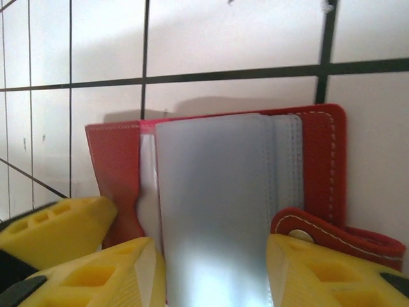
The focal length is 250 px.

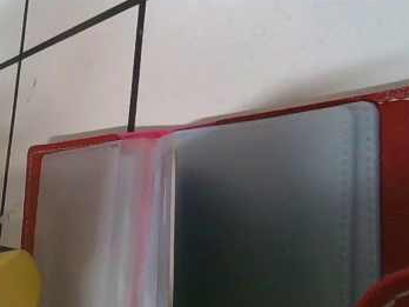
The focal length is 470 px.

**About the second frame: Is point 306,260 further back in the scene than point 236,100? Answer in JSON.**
{"result": false}

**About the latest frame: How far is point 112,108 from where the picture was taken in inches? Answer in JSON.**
{"result_in": 6.8}

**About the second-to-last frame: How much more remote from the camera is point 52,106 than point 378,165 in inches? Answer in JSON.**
{"result_in": 6.3}

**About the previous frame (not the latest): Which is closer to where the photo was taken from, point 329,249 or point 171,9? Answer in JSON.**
{"result": "point 329,249"}

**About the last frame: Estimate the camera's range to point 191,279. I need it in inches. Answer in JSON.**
{"result_in": 4.7}

